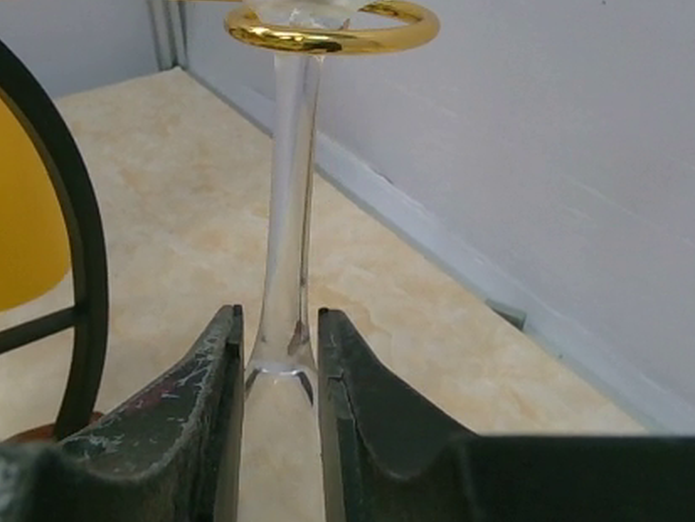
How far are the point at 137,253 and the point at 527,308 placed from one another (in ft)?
0.89

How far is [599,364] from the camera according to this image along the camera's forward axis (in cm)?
39.2

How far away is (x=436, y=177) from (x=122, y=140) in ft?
1.00

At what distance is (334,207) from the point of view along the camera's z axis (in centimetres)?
51.1

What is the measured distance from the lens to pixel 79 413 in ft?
0.86

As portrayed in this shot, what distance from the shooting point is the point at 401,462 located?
6.8 cm

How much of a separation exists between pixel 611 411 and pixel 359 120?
0.29 m

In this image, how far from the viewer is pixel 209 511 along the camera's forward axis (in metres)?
0.08

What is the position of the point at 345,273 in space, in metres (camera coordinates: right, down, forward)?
(-0.002, 0.008, 0.450)

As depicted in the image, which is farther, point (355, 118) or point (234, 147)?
point (234, 147)

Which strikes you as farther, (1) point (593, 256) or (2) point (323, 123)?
(2) point (323, 123)

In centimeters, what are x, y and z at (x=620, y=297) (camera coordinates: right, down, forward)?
(15.3, 2.0, 38.1)

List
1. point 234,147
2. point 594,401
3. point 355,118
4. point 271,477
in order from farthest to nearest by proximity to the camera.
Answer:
1. point 234,147
2. point 355,118
3. point 594,401
4. point 271,477

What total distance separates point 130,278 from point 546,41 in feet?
0.99

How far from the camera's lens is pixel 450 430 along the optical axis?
0.08m

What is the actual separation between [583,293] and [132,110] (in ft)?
1.55

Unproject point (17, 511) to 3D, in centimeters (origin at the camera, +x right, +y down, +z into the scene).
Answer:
(-1.7, 1.3, 3.2)

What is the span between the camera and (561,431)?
0.35 metres

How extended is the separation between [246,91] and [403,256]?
1.018ft

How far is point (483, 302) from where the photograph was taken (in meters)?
0.44

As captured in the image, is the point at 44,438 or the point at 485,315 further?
the point at 485,315

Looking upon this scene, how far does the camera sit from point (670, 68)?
0.31m

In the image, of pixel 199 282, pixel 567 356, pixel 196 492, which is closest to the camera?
pixel 196 492
